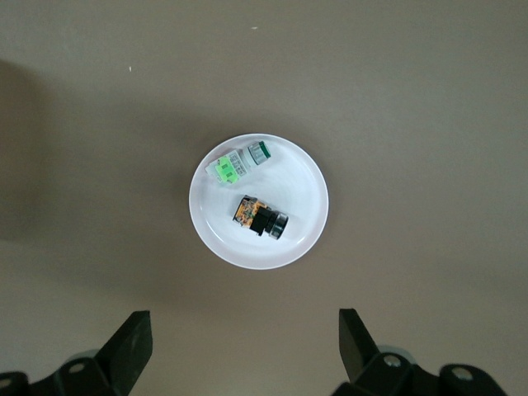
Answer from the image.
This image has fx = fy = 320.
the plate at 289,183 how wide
It's about 0.185 m across.
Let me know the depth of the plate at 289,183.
0.426 m or so.
